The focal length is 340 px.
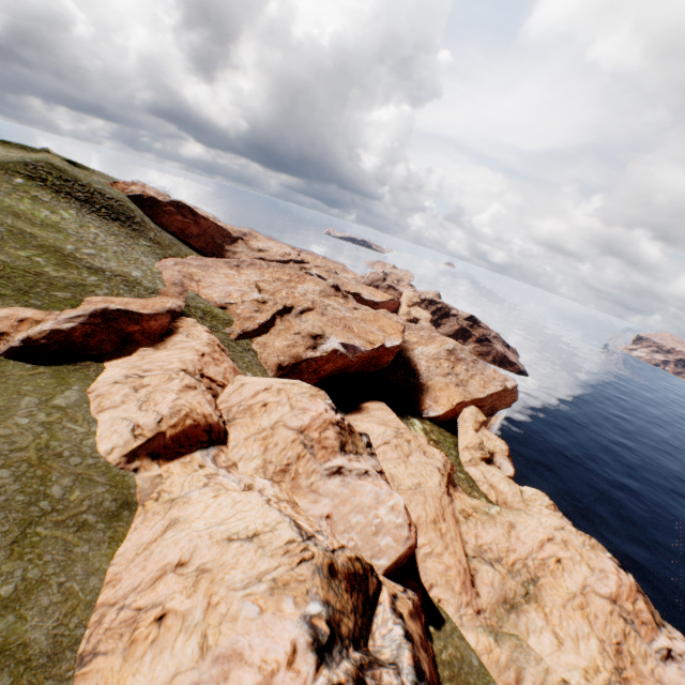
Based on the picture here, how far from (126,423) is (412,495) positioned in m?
21.7

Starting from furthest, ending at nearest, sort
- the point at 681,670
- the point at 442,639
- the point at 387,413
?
1. the point at 387,413
2. the point at 681,670
3. the point at 442,639

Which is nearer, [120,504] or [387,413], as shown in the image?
[120,504]

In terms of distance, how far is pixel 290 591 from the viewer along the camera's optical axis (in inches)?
451

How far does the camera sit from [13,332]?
73.1ft

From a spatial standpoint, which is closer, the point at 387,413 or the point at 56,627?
the point at 56,627

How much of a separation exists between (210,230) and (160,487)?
2614 inches

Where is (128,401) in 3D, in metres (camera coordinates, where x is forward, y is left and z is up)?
(21.70, 13.53, -3.76)

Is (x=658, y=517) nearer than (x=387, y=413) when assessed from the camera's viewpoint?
No

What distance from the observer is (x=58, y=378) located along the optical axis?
21828 millimetres

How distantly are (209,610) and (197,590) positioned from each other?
865mm

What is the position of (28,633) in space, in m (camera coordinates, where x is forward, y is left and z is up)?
(11.06, 10.15, -9.39)

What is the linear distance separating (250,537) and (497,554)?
23.2 m

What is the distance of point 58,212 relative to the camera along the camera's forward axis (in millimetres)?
43250

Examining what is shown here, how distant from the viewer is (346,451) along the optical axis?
2462cm

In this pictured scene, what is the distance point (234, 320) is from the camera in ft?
143

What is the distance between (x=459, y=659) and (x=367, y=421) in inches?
835

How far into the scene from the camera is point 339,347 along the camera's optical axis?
42875 mm

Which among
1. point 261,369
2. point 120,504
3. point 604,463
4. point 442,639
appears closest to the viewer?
point 120,504

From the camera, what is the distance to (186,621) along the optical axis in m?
10.9

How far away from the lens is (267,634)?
10.5 metres

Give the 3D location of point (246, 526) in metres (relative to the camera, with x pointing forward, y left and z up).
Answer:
(13.64, 3.82, -7.31)

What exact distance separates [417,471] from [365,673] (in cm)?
2224
